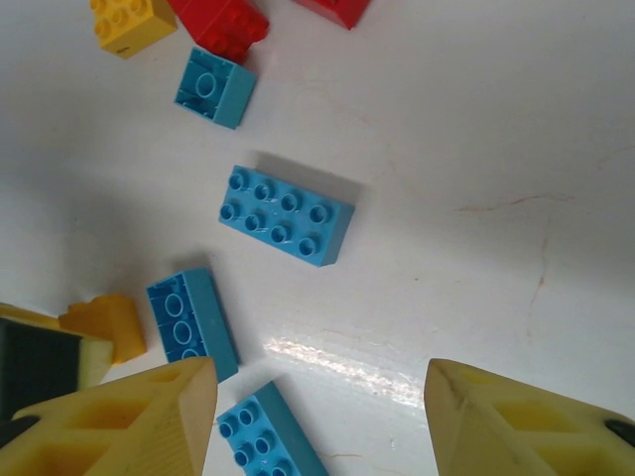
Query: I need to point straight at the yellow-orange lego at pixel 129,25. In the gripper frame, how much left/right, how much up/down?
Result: 4.5 inches to the left, then 3.2 inches up
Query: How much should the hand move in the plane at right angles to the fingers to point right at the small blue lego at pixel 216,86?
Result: 2.1 inches to the left, then 2.0 inches up
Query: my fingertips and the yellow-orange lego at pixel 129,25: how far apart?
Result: 9.4 inches
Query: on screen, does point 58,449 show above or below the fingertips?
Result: below
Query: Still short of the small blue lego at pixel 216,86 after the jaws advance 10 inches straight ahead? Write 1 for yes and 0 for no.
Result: 0
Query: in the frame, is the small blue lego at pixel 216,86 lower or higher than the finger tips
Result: higher
